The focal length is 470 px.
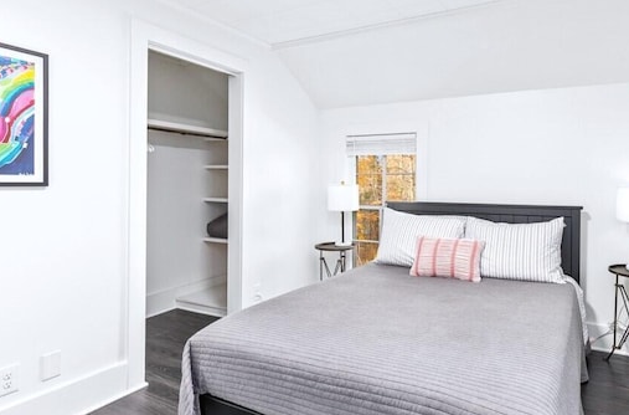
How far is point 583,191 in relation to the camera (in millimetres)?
3403

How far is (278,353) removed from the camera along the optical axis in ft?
5.99

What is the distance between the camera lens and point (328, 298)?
8.30ft

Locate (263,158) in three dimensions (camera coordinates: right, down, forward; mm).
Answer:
(-409, -395, 3847)

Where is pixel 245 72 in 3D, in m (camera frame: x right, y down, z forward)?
(-0.52, -1.01, 3.60)

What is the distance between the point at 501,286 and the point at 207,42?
2489mm

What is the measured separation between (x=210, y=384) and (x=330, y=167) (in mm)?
2859

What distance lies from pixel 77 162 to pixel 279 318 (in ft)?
4.43

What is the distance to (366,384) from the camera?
159 centimetres

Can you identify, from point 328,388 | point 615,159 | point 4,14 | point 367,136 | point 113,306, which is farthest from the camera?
point 367,136

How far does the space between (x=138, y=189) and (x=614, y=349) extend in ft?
11.0

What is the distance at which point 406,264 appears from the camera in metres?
3.37

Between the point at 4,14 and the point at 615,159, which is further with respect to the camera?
the point at 615,159

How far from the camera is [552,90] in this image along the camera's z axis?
11.4 feet

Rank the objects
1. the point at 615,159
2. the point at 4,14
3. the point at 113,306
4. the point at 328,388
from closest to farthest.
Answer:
the point at 328,388 → the point at 4,14 → the point at 113,306 → the point at 615,159

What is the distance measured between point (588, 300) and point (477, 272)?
1074 mm

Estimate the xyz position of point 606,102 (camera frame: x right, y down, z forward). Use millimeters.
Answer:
(2076, -745, 3319)

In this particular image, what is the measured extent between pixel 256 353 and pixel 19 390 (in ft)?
4.16

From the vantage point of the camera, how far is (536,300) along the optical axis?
251 cm

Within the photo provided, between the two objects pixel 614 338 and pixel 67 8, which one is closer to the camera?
pixel 67 8

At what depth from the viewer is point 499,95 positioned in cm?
369

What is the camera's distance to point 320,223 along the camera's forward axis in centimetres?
461
